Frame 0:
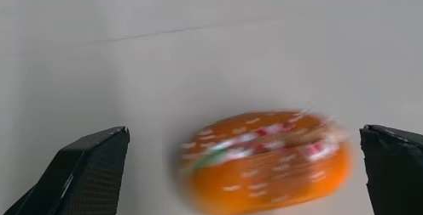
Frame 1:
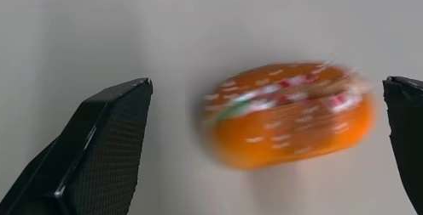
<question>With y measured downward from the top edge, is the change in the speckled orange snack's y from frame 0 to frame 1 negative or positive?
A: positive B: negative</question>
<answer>B</answer>
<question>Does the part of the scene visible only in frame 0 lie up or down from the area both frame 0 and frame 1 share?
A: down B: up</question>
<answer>B</answer>
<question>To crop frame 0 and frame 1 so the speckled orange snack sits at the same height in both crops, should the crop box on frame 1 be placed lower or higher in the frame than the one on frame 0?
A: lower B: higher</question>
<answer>B</answer>
